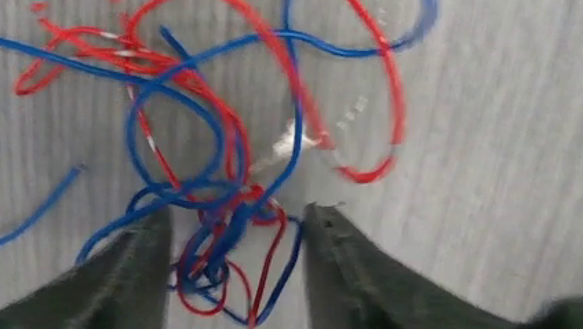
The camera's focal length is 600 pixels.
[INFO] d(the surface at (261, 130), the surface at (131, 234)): 2.0 inches
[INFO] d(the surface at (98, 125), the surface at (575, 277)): 5.8 inches
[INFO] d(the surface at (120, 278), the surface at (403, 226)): 3.9 inches
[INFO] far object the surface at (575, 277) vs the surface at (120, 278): the surface at (575, 277)
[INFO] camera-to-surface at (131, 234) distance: 4.6 inches
